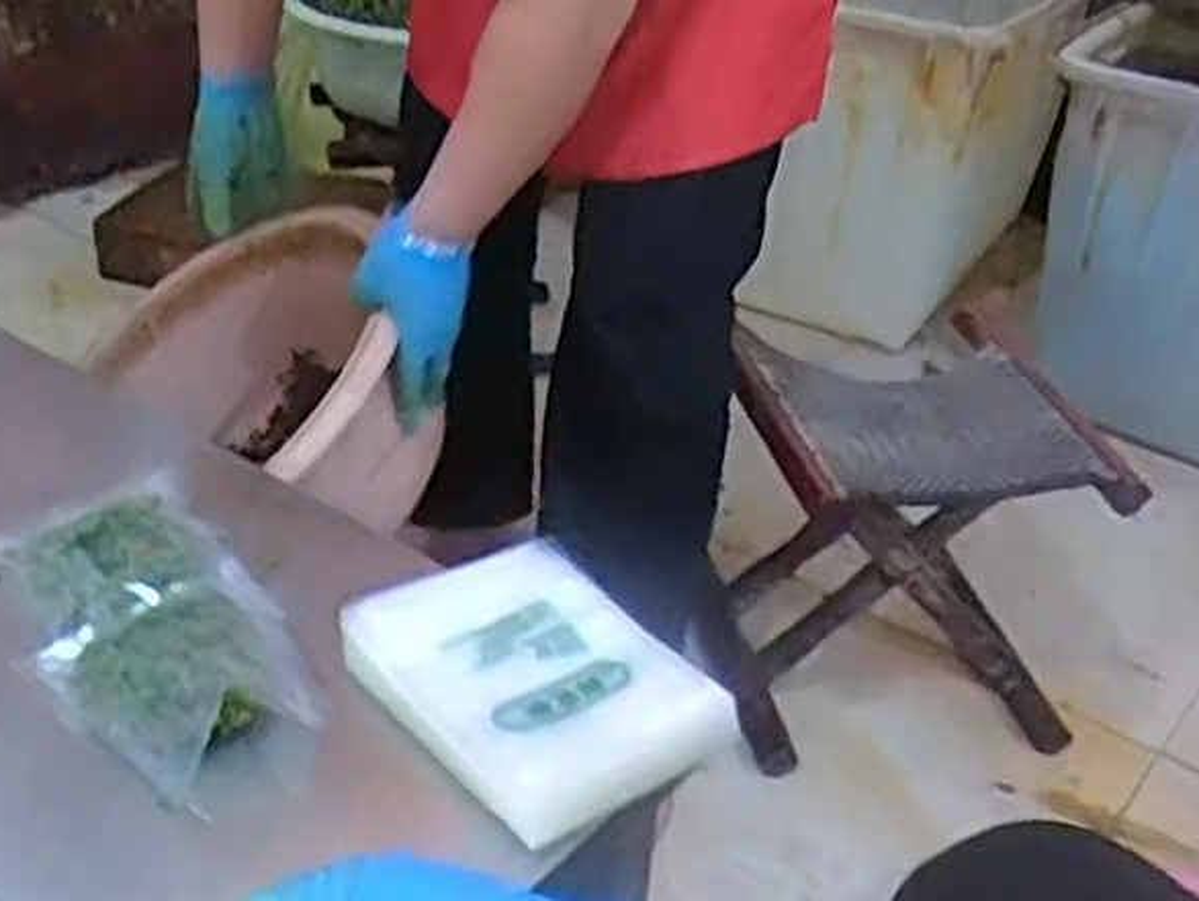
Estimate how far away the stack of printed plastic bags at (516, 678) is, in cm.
59.5
